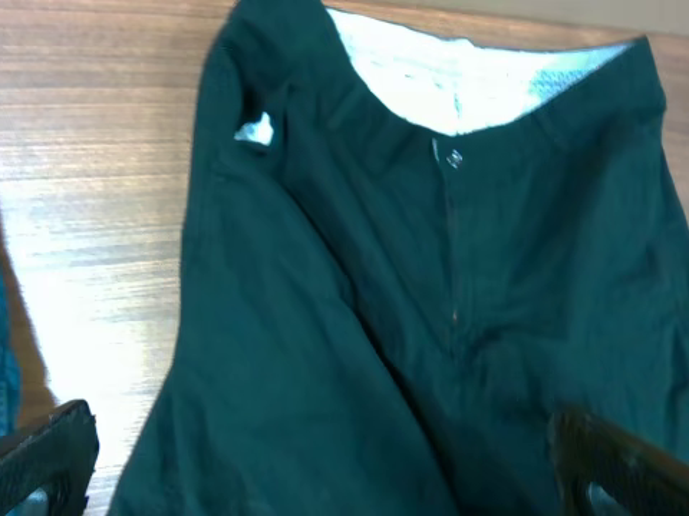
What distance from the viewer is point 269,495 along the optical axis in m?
0.311

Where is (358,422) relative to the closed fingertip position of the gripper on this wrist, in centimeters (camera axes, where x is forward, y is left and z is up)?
(24.2, -1.4, -8.5)

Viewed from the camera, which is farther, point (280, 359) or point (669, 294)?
point (669, 294)

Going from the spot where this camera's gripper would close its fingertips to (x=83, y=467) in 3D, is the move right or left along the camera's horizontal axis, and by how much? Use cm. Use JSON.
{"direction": "left", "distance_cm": 4.6}

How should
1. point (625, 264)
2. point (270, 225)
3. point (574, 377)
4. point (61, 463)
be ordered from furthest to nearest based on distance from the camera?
1. point (625, 264)
2. point (574, 377)
3. point (270, 225)
4. point (61, 463)

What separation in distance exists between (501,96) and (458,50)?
59 millimetres

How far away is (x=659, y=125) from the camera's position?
45.8 centimetres

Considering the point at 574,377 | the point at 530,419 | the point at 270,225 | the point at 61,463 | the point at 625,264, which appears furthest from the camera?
the point at 625,264

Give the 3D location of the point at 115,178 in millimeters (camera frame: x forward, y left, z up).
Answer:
(339, 171, 59)

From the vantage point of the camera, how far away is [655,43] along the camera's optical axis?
1.673ft

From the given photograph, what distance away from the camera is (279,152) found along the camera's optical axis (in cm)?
35.8

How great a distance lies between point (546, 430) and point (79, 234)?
37.9 cm

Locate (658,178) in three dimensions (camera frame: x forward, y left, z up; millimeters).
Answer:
(458, -302, 77)

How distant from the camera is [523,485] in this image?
340 mm

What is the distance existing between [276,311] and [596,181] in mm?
306

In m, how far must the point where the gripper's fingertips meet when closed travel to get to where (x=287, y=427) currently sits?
0.249

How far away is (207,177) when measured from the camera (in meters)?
0.340

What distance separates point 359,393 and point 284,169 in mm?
177

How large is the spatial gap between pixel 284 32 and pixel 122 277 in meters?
0.219

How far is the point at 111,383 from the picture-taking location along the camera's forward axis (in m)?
0.311

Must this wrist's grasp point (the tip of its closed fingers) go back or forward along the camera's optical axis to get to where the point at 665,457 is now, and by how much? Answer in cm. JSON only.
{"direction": "back", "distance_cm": 2.5}

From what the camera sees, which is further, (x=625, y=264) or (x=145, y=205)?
(x=625, y=264)

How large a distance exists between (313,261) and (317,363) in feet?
0.245

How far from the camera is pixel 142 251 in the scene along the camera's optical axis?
33.4 centimetres

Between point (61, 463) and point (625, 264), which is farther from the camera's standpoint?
point (625, 264)

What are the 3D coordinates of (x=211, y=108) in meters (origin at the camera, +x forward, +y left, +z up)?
(0.340, 0.098, 0.111)

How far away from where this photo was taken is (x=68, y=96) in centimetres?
34.2
